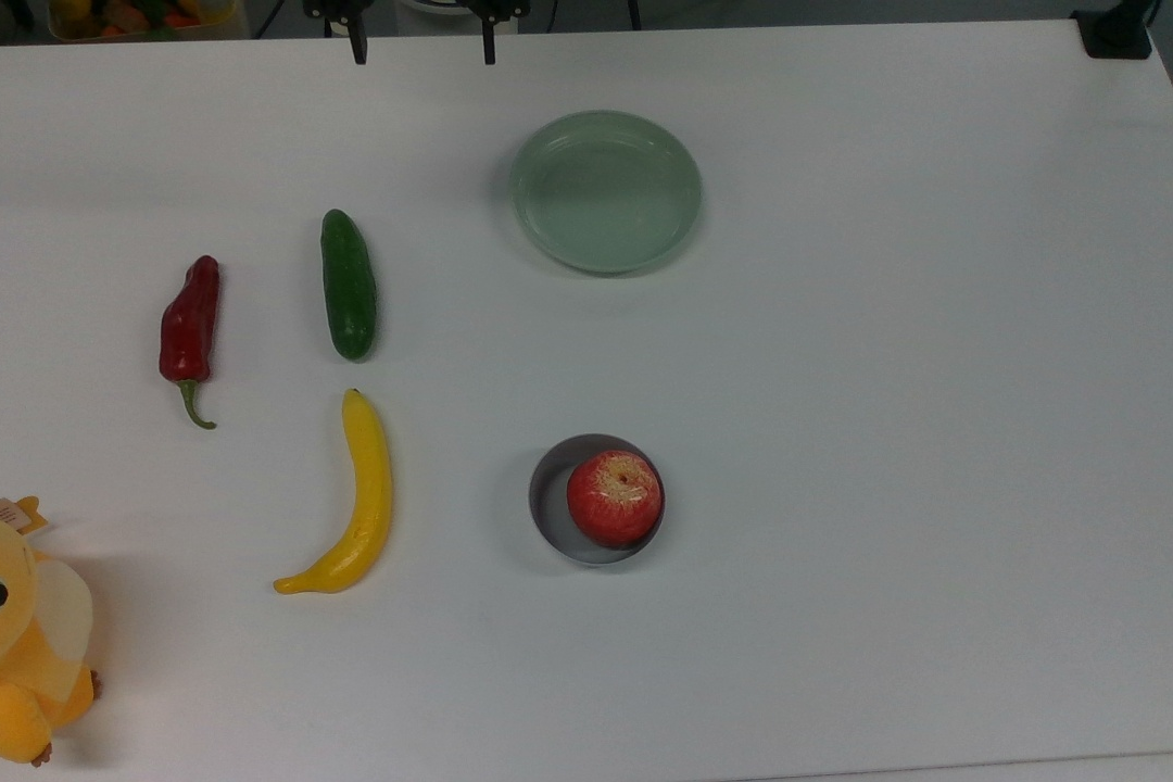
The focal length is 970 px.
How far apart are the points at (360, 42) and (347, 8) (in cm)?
3.9
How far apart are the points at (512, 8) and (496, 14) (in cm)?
1.2
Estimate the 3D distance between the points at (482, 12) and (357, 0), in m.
0.083
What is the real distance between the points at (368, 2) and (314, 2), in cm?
3.8
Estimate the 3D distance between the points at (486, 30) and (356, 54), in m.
0.095
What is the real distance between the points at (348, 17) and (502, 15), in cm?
10.4
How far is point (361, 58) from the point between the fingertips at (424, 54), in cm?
4.5
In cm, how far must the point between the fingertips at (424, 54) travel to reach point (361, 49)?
4.5
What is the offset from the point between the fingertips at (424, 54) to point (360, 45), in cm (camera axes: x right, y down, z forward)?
-4.4, -0.2, -1.4
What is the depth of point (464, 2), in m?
0.637
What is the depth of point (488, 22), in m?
0.657
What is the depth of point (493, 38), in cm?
67.7
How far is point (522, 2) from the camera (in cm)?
64.2
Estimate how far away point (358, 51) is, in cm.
68.3
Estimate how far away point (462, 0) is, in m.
0.635
